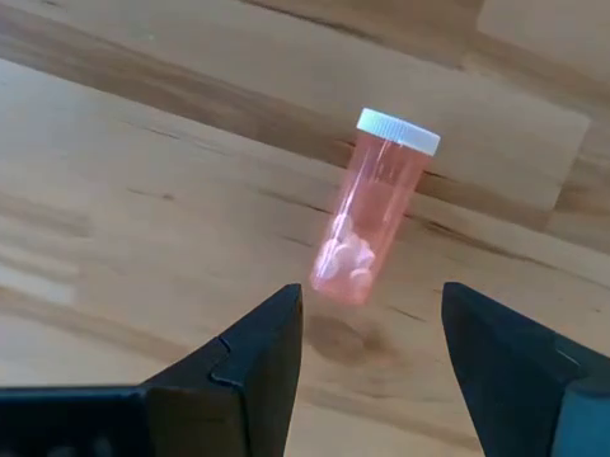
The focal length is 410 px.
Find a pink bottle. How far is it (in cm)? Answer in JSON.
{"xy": [369, 208], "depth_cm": 14.6}
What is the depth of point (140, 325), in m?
0.166
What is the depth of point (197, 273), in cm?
16.0
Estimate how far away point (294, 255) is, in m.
0.157
